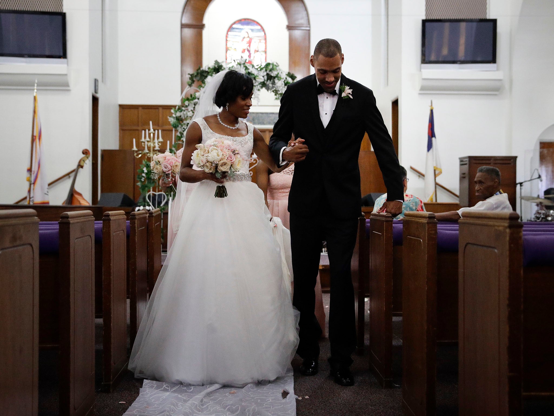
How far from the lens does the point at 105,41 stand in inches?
421

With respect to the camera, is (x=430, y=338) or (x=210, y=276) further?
(x=210, y=276)

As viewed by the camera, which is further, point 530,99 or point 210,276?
point 530,99

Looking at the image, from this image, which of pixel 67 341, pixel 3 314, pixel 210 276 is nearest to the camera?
pixel 3 314

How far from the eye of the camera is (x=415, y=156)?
9.46 metres

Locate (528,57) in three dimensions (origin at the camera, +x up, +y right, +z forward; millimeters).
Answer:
(2914, 4880, 9344)

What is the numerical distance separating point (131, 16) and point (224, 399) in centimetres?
1138

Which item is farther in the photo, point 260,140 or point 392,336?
point 392,336

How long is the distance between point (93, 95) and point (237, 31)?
18.4 feet

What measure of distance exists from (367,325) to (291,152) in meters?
2.24

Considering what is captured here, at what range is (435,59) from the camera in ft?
30.4

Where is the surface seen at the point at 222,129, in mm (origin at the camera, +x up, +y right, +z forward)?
(494, -345, 3031)

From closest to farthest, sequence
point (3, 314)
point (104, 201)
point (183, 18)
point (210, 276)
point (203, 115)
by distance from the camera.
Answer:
point (3, 314), point (210, 276), point (203, 115), point (104, 201), point (183, 18)

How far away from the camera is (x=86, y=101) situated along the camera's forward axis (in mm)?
9320

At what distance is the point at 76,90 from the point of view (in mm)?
9297

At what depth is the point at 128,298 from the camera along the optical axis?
16.2 feet

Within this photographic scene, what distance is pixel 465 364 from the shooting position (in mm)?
1736

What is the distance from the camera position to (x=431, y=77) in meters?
9.24

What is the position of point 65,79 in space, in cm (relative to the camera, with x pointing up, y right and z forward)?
(243, -401, 912)

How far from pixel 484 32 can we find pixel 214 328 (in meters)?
8.86

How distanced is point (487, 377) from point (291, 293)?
215 cm

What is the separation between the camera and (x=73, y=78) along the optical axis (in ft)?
30.4

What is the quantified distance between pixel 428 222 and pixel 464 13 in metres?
9.06
